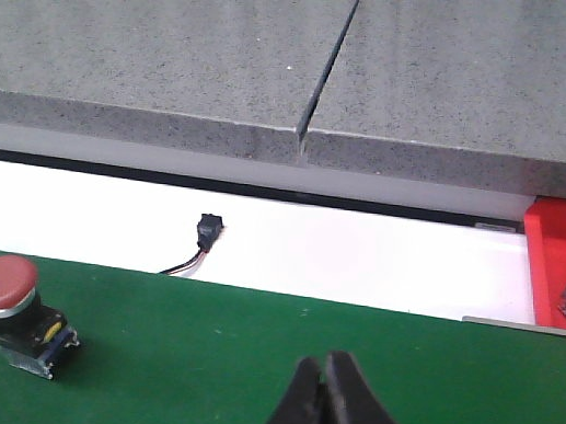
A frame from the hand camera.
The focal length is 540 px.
Query: From where this photo was taken, how far away is the red tray @ column 542, row 263?
a) 22.1 cm
b) 45.8 cm
Result: b)
Query: How far in front of the end effector tip, along its axis, is the red button @ column 11, row 311?
a) 30.9 cm
b) 16.6 cm
Result: b)
Query: Give me the side offset to the small black connector @ column 207, row 230, measured from the fingertips.
a) right 11.2 cm
b) left 11.2 cm
Result: b)
Query: L/R offset to the red tray @ column 542, row 263 from the tips?
a) right 18.3 cm
b) left 18.3 cm
Result: a)
Query: What is the remaining forward travel for the fingers to reach the small black connector @ column 207, row 230?
a) 25.4 cm
b) 38.4 cm
c) 57.9 cm
d) 16.8 cm
Result: b)
Query: Should you shift left or right to be lined up with the red button @ column 11, row 311?
a) right
b) left
Result: b)
